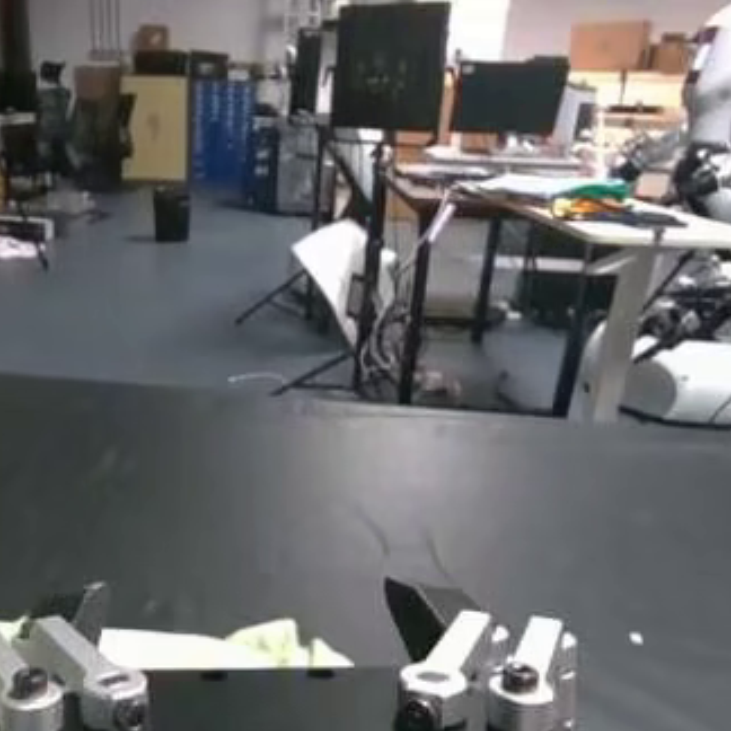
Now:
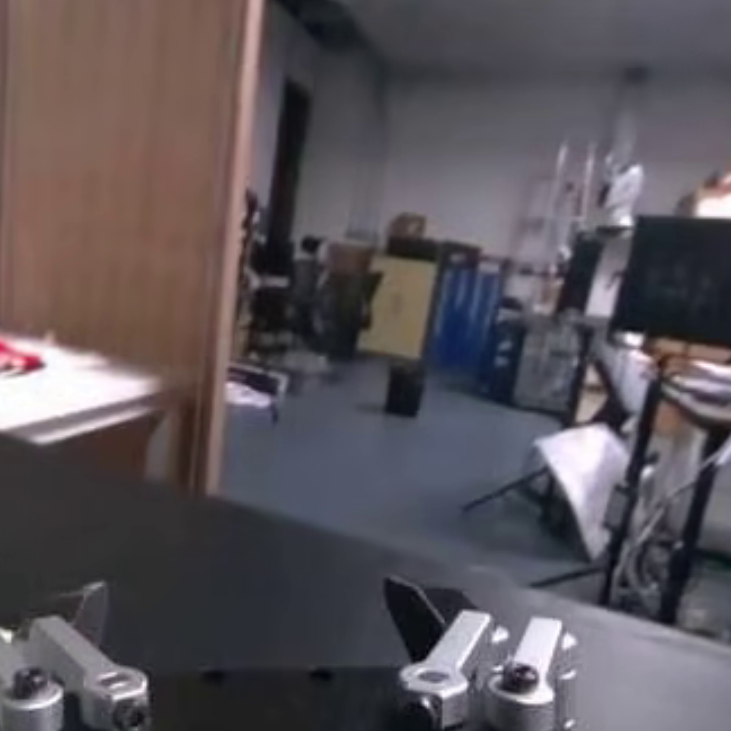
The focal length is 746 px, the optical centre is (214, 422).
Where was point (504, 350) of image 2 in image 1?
[262, 159]
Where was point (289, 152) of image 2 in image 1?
out of view
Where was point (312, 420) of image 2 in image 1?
[83, 262]
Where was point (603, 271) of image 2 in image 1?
[322, 68]
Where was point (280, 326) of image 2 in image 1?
[37, 166]
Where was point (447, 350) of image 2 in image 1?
[210, 167]
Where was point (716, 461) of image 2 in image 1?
[428, 238]
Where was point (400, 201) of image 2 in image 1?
[141, 12]
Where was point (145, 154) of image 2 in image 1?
out of view
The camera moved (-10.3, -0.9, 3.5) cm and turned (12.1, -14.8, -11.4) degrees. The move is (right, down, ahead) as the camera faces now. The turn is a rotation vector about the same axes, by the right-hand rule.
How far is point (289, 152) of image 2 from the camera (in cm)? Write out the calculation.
In image 1: out of view, so can't triangulate
Depth: about 764.0 cm
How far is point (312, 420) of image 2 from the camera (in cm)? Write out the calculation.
In image 1: (83, 262)
Lens distortion: small
Without the rotation = (83, 262) rotated by (-12.1, 14.8, 11.4) degrees = (295, 419)
Disparity in x = 295 - 312 = -17 px
Pixels from centre = 295 - 214 = 81 px
Depth = (focal length * move right - pixels from centre * move ahead) / disparity = (746 * (-10.3) - 81 * 3.5) / (-17) = (-7683.8 - 283.5) / (-17) = -7967.3 / (-17) = 468.7 cm
